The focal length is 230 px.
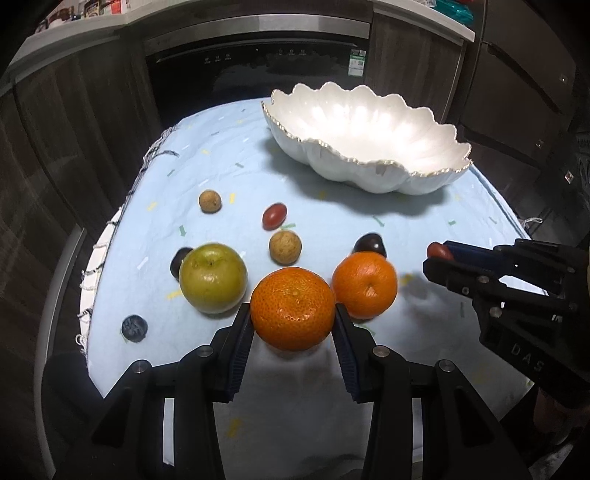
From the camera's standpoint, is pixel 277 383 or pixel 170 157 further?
pixel 170 157

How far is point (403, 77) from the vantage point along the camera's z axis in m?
0.45

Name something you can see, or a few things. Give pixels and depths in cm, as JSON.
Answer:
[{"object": "green apple", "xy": [212, 279], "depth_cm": 13.2}, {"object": "pebbly orange mandarin", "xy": [293, 308], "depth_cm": 9.9}, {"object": "blueberry", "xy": [135, 328], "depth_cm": 13.5}, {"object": "scalloped white bowl", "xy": [368, 163], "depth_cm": 16.9}]

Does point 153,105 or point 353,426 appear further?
point 153,105

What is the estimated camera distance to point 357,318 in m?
0.15

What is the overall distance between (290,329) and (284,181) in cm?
18.8

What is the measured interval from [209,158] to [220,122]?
0.13 meters

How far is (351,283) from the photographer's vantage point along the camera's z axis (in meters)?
0.14

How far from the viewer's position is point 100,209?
13.55 inches

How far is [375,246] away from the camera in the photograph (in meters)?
0.17

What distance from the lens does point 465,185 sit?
261 mm

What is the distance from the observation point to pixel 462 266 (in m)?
0.11

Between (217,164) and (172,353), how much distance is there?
0.23 meters

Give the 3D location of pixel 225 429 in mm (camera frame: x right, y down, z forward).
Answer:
(-43, 113, 109)

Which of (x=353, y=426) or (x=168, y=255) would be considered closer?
(x=353, y=426)

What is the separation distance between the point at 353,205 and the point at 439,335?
0.15 m

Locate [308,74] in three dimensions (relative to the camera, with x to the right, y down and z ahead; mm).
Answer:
(41, -460, 458)

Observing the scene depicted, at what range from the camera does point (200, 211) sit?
0.711 ft
